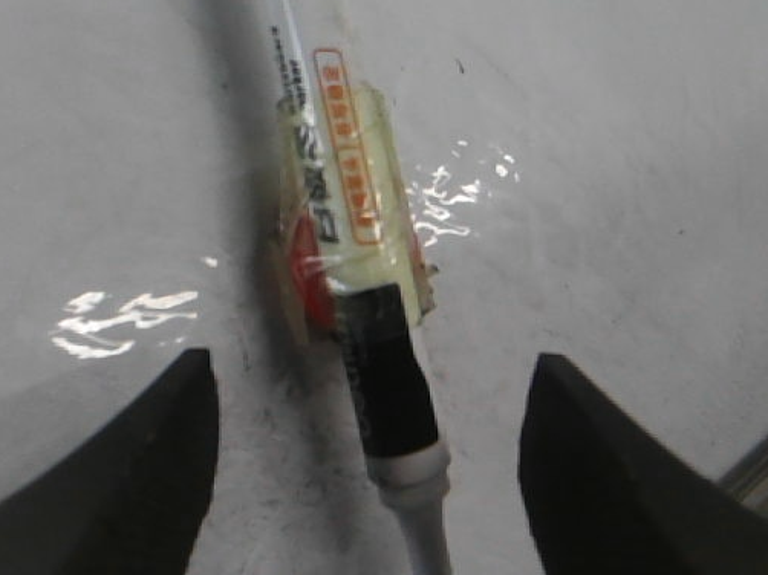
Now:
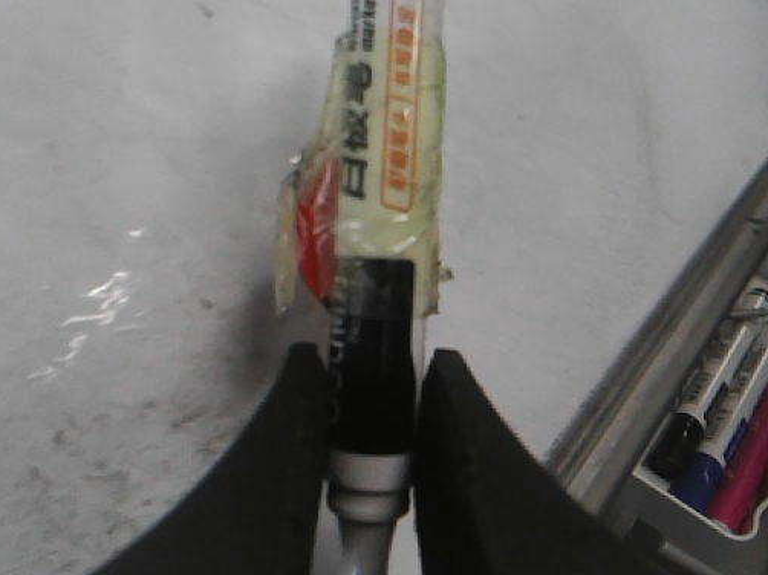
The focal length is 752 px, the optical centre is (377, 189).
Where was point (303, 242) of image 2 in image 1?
moved
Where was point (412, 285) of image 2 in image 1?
moved
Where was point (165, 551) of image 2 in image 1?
on the gripper
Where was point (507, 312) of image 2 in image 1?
hidden
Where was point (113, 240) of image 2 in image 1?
hidden
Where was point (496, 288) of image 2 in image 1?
hidden
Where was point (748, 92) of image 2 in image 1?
out of view
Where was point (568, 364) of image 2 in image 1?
hidden
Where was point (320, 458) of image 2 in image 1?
on the gripper
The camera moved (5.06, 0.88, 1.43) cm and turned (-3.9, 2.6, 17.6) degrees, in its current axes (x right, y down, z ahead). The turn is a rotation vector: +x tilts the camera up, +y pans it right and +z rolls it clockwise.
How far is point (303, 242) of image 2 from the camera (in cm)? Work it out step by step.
Same point in image 1: it moved, so can't triangulate
Depth ≈ 12.3 cm
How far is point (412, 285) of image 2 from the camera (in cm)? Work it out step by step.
Same point in image 1: it moved, so can't triangulate
Depth ≈ 10.9 cm
